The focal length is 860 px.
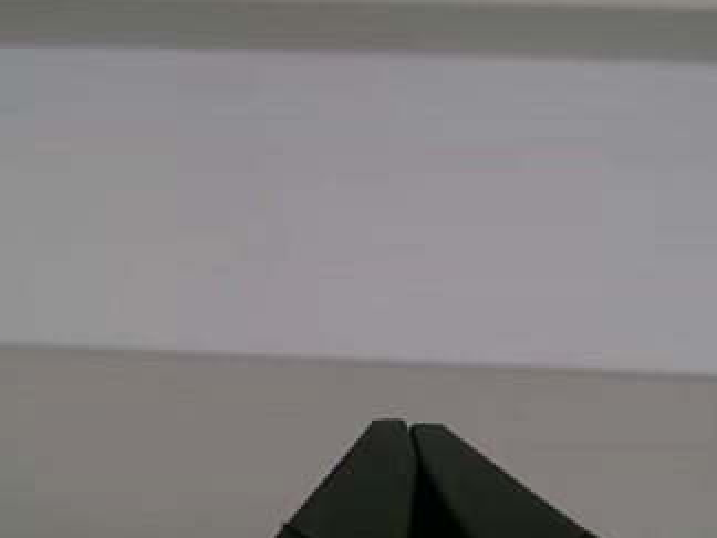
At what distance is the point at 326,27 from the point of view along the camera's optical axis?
501mm

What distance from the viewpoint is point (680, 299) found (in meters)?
0.597

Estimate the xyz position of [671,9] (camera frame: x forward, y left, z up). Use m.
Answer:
(0.442, -0.158, 0.131)

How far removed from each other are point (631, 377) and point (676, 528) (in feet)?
0.437

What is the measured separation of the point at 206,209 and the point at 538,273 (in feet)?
0.752

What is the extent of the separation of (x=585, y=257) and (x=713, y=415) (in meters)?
0.149

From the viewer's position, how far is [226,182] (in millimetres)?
560

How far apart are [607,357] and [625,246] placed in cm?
9.5

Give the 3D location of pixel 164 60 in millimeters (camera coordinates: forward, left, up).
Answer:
(515, 116, 125)

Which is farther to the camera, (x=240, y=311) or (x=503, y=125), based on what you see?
(x=240, y=311)

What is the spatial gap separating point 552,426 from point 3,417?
1.257 ft

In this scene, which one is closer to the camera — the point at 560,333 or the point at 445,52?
the point at 445,52

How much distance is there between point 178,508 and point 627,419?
31.3cm

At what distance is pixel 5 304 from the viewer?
62.5 centimetres

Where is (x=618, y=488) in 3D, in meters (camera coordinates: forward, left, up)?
(0.552, -0.168, -0.142)

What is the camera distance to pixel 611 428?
0.594m

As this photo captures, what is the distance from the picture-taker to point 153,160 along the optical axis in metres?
0.553

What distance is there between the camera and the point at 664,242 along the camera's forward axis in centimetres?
57.2

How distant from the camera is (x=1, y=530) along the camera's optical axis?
51.3 cm

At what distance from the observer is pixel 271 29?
0.503m
